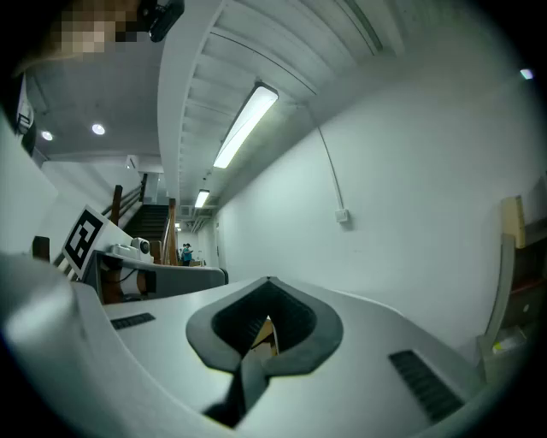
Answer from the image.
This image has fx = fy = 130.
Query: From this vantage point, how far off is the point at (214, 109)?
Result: 109.6 cm.
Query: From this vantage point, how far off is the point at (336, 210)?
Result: 90.7 cm.
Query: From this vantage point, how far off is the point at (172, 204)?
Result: 268.3 cm.
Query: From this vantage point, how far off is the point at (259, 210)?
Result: 186.9 cm.
